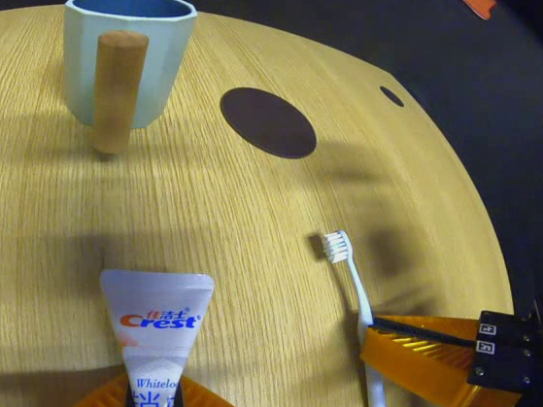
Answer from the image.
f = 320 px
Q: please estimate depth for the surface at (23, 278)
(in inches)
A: 5
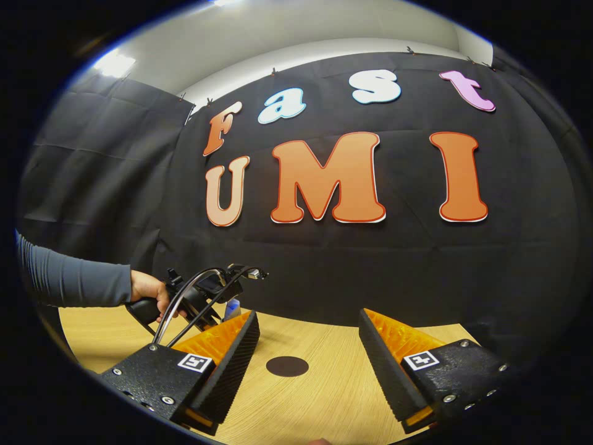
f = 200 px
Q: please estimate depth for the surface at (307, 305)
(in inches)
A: 24
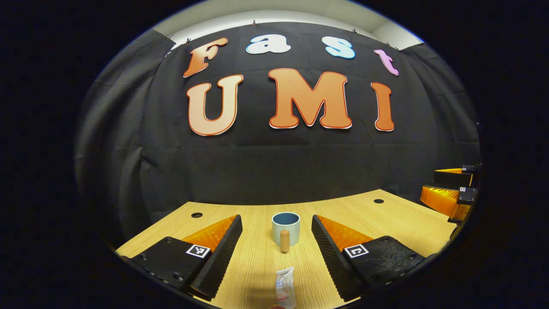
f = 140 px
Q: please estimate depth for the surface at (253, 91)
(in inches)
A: 22
